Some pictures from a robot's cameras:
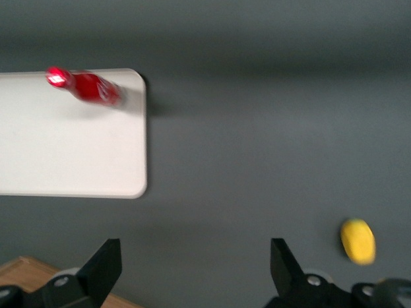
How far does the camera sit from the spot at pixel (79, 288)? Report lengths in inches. 4.0 inches.
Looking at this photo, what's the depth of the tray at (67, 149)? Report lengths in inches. 21.7 inches.
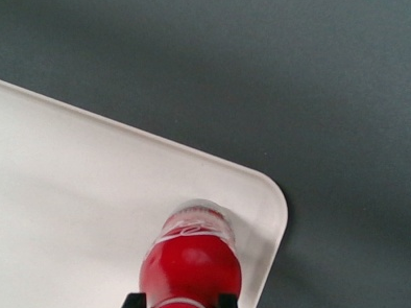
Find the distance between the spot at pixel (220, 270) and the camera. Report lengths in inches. 6.6 inches.
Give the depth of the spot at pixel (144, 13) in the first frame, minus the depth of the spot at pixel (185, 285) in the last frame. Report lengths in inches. 14.5 inches.
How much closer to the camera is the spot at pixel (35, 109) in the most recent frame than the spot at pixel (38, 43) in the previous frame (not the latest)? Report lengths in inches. 8.0 inches.
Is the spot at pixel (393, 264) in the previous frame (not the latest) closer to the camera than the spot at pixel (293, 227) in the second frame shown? No.
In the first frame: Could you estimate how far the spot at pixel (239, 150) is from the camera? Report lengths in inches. 20.3 inches.
